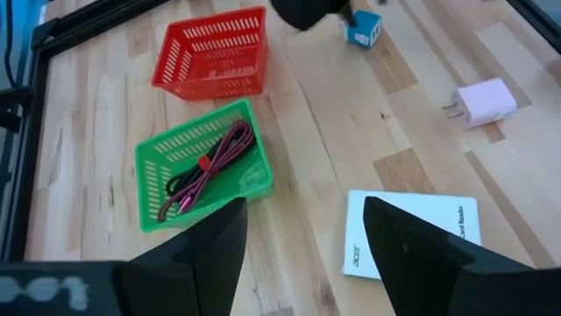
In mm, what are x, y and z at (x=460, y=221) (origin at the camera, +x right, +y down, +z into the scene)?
(165, 56, 261)

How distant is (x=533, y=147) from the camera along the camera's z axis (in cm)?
28.2

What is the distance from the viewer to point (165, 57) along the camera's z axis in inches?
15.97

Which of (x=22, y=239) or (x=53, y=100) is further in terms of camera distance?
(x=53, y=100)

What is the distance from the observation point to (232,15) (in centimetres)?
39.9

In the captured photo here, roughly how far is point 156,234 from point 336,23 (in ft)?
1.247

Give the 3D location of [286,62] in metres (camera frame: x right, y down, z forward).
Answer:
(0.005, -0.141, 0.406)

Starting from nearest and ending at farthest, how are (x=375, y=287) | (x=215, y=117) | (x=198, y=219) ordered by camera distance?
(x=375, y=287), (x=198, y=219), (x=215, y=117)

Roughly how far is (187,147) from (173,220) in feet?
0.353

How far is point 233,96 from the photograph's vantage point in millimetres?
405

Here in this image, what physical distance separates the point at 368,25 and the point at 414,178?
20.1 centimetres

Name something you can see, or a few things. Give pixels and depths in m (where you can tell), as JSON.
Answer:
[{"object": "dark red cable", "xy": [214, 164]}, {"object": "green basket", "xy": [156, 158], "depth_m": 0.360}, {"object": "red basket", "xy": [180, 54], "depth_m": 0.430}]

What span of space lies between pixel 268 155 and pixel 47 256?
1.106 feet

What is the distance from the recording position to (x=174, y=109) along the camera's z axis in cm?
42.8

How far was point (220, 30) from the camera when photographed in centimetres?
42.0

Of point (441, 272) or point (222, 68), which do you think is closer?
point (441, 272)

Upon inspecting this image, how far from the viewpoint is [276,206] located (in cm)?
32.8

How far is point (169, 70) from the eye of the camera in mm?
409
